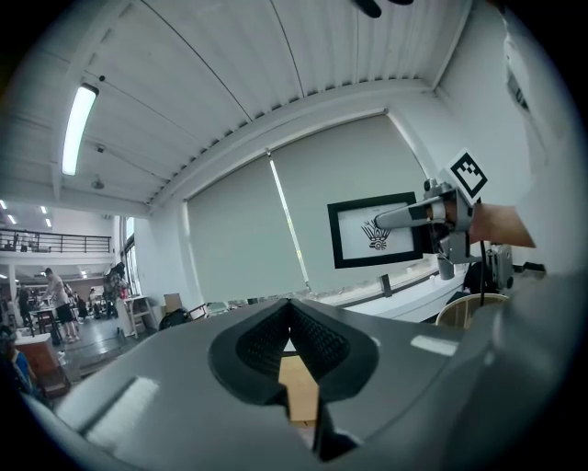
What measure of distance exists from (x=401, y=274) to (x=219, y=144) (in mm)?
2993

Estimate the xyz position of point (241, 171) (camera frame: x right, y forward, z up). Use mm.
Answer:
(-729, 1873, 907)

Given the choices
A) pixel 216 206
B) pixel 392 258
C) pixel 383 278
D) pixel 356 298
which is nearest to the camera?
pixel 392 258

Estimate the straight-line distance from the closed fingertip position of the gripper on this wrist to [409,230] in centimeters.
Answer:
19.6

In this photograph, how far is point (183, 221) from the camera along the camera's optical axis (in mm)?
2086

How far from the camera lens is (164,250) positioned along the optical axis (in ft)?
6.770

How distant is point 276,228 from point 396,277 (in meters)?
1.603

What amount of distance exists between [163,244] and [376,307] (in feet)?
11.376

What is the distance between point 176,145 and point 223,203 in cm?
110.3

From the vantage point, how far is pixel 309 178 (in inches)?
63.14

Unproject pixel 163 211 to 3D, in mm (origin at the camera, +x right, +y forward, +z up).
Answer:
(-2493, 2140, 434)

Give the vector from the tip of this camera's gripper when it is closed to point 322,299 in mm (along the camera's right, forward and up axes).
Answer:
(393, 1497, -775)

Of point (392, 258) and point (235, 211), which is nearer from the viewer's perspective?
point (392, 258)

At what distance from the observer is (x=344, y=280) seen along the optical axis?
4.704 feet

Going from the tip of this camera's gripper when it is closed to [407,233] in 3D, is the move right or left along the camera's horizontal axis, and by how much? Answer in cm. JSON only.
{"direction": "right", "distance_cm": 17.3}

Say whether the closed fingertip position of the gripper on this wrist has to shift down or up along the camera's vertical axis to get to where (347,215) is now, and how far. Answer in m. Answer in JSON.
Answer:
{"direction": "up", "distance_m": 0.082}

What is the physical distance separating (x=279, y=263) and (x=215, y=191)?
1516 millimetres

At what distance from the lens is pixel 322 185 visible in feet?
5.102

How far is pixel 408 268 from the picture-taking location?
1.369m

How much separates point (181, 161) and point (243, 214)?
141.5 centimetres

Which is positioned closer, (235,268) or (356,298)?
(356,298)

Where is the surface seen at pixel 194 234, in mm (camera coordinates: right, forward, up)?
(-1648, 2088, -17)

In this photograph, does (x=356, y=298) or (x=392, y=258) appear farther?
(x=356, y=298)

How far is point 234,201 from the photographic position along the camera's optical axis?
187.1cm

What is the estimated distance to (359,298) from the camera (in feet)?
4.760

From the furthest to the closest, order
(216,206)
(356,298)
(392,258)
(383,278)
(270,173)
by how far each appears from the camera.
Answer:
(216,206)
(270,173)
(356,298)
(383,278)
(392,258)

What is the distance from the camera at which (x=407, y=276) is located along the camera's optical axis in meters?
1.365
